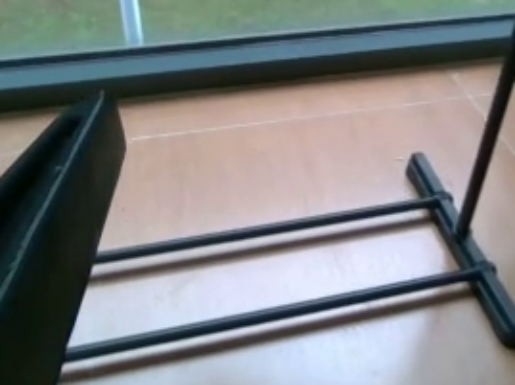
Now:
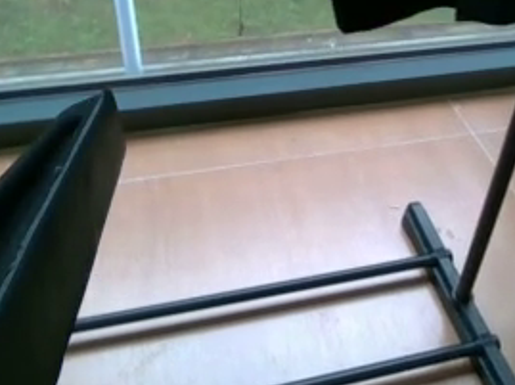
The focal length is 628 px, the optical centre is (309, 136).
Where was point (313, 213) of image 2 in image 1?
[324, 164]
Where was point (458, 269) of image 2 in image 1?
[457, 208]
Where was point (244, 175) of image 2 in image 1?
[259, 132]
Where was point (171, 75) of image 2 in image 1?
[181, 44]
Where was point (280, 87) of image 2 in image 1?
[291, 54]
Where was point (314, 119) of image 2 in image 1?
[323, 84]
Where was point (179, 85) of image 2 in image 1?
[197, 52]
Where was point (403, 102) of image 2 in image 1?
[404, 69]
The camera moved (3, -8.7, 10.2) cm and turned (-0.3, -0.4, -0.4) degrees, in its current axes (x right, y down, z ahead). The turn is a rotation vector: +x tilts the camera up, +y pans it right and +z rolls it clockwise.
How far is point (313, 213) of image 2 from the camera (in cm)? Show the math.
Same point in image 1: (324, 164)
Lens distortion: small
Without the rotation = (324, 164) rotated by (0.3, 0.4, 0.4) degrees = (328, 161)
Shift in y = 161 − 213 = -52 px
Pixels from centre = 161 − 136 = 25 px
Depth = (focal length × move down − pixels from centre × move ahead) ÷ shift = (628 × (-8.7) − 25 × 10.2) ÷ (-52) = (-5463.6 − 255) ÷ (-52) = -5718.6 ÷ (-52) = 110.0 cm
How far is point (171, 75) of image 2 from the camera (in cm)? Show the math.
Same point in image 1: (181, 44)
Lens distortion: small
Without the rotation = (181, 44) rotated by (0.3, 0.4, 0.4) degrees = (186, 40)
Shift in y = 40 − 75 = -35 px
Pixels from centre = 40 − 136 = -96 px
Depth = (focal length × move down − pixels from centre × move ahead) ÷ shift = (628 × (-8.7) − (-96) × 10.2) ÷ (-35) = (-5463.6 − (-979.2)) ÷ (-35) = -4484.4 ÷ (-35) = 128.1 cm
